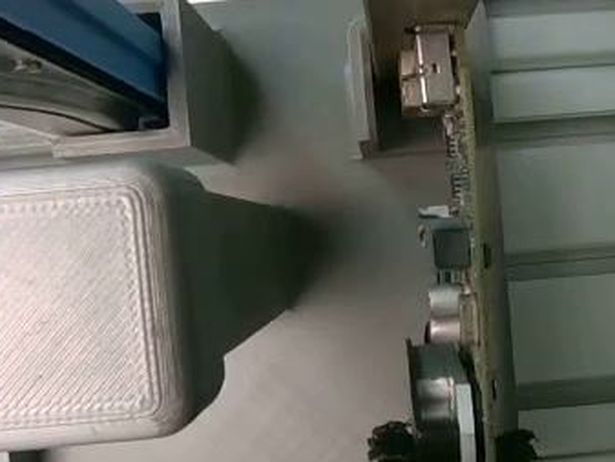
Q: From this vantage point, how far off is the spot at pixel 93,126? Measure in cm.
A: 17.2 cm
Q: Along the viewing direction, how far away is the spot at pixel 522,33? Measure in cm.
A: 20.8 cm
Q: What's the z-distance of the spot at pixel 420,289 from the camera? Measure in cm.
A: 20.8 cm
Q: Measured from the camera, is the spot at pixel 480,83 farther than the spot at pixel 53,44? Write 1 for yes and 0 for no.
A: 1
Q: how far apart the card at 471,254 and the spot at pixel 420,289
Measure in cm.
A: 7.2 cm
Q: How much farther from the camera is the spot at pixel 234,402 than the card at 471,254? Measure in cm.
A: 7.7 cm
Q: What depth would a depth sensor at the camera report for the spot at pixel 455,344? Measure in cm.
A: 14.5 cm
